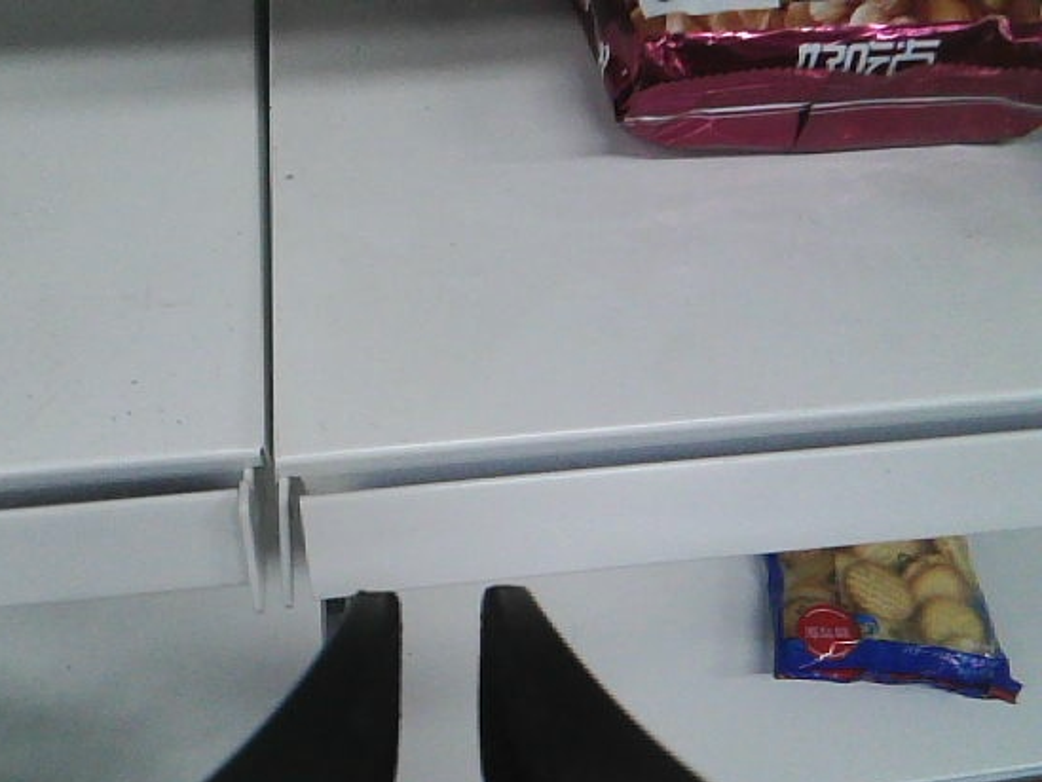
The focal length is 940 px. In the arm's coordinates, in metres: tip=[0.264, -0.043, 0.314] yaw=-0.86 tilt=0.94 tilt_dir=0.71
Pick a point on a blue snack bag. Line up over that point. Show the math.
Blue snack bag: at (887, 612)
Going straight down, the gripper lands at: (424, 771)
Error right in the picture ~ 0.239 m
Error up in the picture ~ 0.145 m
Picture right, in the arm's axes = (cos(yaw), sin(yaw)) = (cos(-0.86), sin(-0.86)) = (0.652, -0.758)
Picture up, in the arm's axes = (-sin(yaw), cos(yaw)) = (0.758, 0.652)
Move = error right * picture right + error up * picture up = 0.239 * (0.652, -0.758) + 0.145 * (0.758, 0.652) = (0.266, -0.087) m
New position = tip + move = (0.264, -0.043) + (0.266, -0.087) = (0.530, -0.130) m
Distance to move = sqrt(0.266**2 + (-0.087)**2) = 0.280 m
Lined up before moving (within 0.02 m)? 0.280 >= 0.02, so no
